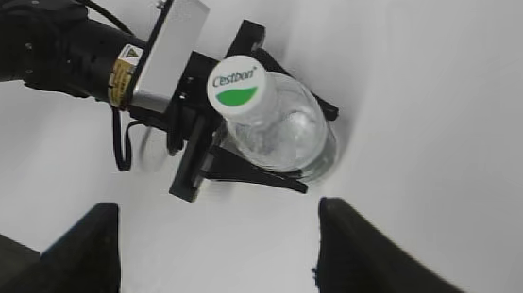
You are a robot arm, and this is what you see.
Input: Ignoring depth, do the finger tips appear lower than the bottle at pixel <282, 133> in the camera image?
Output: Yes.
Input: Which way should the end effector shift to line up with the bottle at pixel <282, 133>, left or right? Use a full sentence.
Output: In this image, the bottle at pixel <282, 133> sits on the gripper's right.
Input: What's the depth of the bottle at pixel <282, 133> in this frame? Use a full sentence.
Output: Along the camera's viewing axis, the bottle at pixel <282, 133> is 26.3cm out.
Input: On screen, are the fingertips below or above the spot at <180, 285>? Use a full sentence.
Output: The fingertips appear above the spot at <180, 285> in the camera image.
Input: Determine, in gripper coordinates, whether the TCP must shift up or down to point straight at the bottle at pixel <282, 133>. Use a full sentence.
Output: In the gripper frame, the vertical direction toward the bottle at pixel <282, 133> is down.
